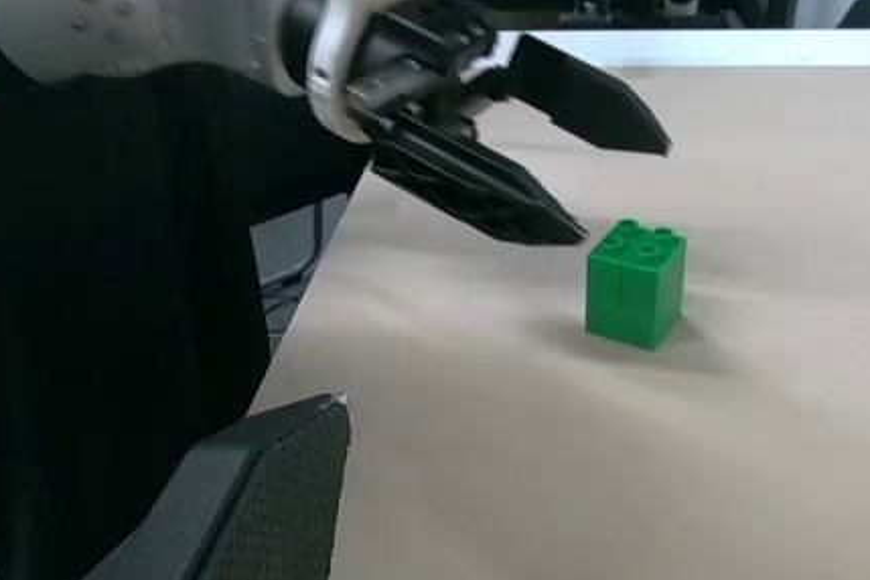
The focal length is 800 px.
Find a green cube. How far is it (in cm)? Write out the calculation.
Position in the image: (635, 282)
Edges: (631, 346), (638, 223)
Span in pixels = sqrt((638 - 631)^2 + (346 - 223)^2) = 123 px
True span: about 4.7 cm
Depth = focal length * true span / span in pixels = 800 * 4.7 / 123 = 30.6 cm
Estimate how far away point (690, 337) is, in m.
0.316
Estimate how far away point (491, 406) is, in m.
0.286
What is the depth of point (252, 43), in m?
0.280
